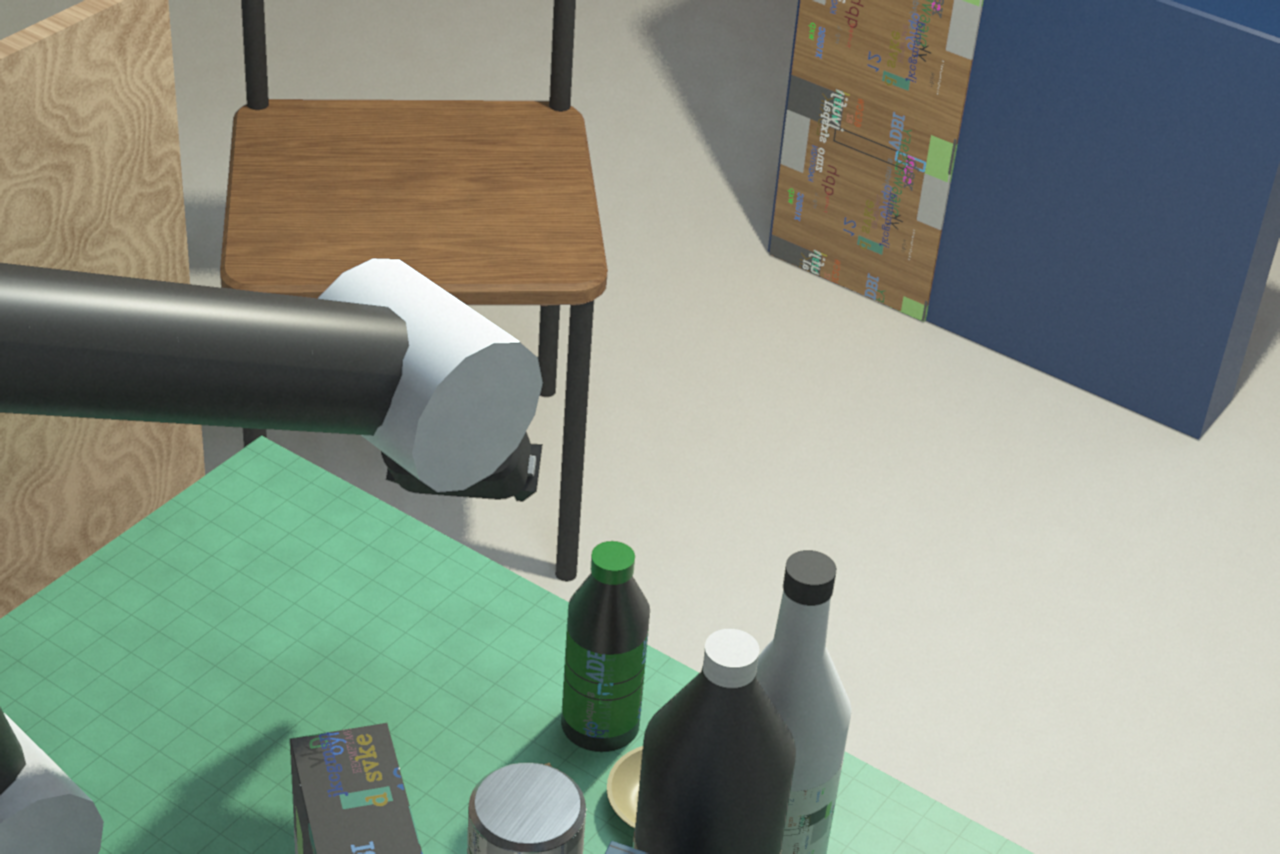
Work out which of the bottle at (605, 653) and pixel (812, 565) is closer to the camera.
pixel (812, 565)
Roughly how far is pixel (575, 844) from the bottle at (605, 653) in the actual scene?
0.17 metres
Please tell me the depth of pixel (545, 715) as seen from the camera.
1.58 metres
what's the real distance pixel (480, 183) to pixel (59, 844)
1.43 metres
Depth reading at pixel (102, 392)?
1.13 metres
